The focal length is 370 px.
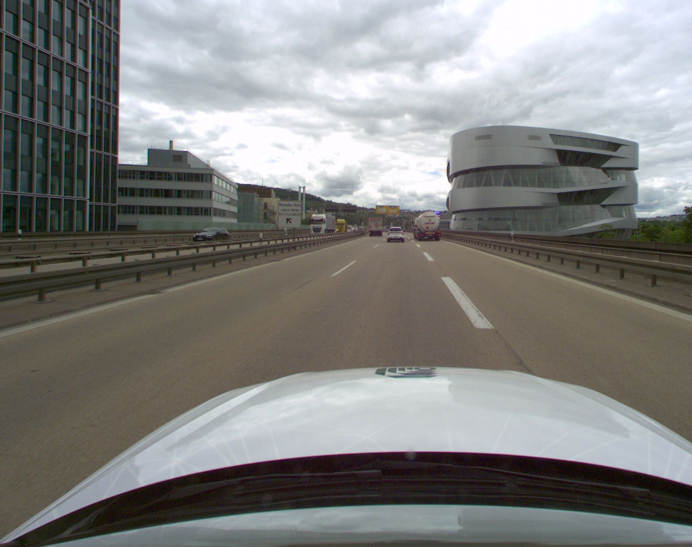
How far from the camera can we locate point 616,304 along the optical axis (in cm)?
664

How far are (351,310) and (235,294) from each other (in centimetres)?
349

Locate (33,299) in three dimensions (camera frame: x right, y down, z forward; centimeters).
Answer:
(-622, 44, 873)

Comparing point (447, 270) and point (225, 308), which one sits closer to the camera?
point (225, 308)

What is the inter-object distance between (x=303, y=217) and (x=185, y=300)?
17.5 meters

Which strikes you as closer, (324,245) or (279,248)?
(279,248)

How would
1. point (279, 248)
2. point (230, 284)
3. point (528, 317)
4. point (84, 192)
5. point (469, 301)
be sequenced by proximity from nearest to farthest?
point (528, 317) → point (469, 301) → point (230, 284) → point (279, 248) → point (84, 192)

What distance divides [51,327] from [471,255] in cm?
1675

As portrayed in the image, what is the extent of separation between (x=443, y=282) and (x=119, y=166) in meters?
90.6

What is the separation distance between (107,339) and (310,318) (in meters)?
2.86

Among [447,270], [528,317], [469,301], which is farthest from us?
[447,270]

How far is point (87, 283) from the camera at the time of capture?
34.1ft

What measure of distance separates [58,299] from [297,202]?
58.6ft

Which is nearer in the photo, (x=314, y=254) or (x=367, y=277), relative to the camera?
(x=367, y=277)

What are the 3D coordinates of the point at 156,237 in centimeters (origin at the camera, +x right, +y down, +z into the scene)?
(-1603, -331, 3492)

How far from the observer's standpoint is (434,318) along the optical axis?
20.6 feet

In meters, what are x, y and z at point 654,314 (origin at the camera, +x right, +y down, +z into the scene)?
(5.32, 0.73, 5.82)

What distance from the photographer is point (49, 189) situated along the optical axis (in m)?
49.6

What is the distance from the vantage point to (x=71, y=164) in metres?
52.0

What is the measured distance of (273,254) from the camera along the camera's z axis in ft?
70.5

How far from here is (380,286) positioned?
9.81m

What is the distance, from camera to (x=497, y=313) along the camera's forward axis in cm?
650

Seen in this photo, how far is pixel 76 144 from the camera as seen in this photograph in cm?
5152
